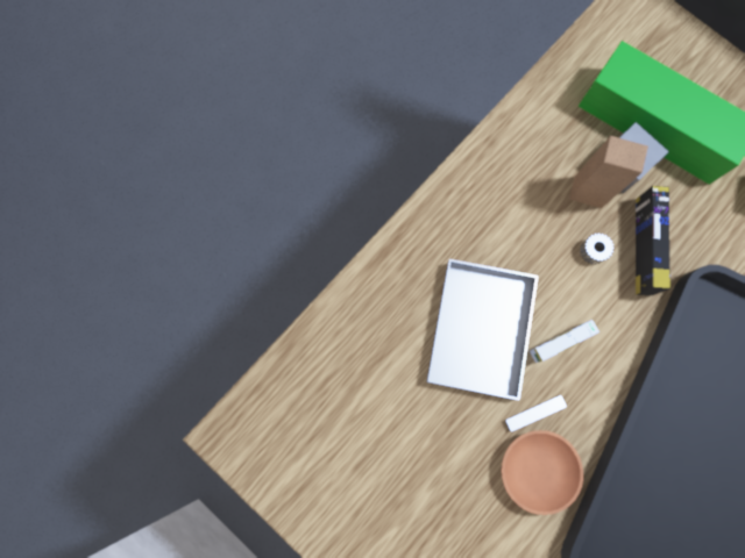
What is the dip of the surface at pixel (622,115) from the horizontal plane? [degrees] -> roughly 90 degrees
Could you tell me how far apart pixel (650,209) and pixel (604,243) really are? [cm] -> roughly 6 centimeters
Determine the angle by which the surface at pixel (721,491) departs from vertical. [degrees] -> roughly 90 degrees
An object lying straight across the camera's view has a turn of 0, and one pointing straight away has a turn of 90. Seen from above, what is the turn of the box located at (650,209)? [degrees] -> roughly 85 degrees
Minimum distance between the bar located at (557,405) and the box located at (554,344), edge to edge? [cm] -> roughly 4 centimeters
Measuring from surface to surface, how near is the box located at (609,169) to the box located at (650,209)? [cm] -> roughly 3 centimeters
